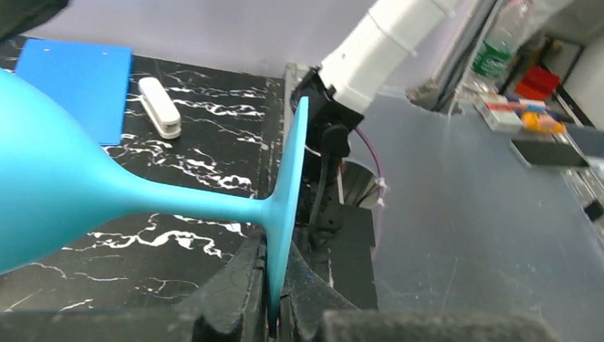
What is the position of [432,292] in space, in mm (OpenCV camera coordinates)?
(159, 149, 483)

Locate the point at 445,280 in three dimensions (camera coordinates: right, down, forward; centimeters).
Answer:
(18.1, 13.8, 50.1)

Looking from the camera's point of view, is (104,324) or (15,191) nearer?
(104,324)

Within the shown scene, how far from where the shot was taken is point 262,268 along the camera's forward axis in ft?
0.345

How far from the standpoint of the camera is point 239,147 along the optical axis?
1.920ft

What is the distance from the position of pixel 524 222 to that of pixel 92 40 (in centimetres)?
80.6

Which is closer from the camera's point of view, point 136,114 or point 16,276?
point 16,276

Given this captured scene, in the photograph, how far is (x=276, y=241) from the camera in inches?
4.27

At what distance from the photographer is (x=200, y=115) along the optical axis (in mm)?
614

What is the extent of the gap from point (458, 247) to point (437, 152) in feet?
0.652

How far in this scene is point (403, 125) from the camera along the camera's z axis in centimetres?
72.7

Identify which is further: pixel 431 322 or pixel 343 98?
pixel 343 98

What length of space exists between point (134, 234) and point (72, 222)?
34.7 cm

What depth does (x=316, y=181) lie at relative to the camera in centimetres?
52.9

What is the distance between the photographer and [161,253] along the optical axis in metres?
0.431

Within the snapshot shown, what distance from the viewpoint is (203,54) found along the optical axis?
2.433ft

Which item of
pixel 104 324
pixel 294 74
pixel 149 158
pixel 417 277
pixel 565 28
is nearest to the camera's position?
pixel 104 324

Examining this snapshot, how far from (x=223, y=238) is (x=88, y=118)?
0.909 ft

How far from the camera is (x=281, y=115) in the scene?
26.13 inches

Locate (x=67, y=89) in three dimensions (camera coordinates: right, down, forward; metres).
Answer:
(-0.352, -0.122, 0.575)

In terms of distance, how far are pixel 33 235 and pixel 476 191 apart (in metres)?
0.640

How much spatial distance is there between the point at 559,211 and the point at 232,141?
538 mm

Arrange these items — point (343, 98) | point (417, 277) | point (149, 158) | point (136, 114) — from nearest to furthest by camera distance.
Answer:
1. point (343, 98)
2. point (417, 277)
3. point (149, 158)
4. point (136, 114)
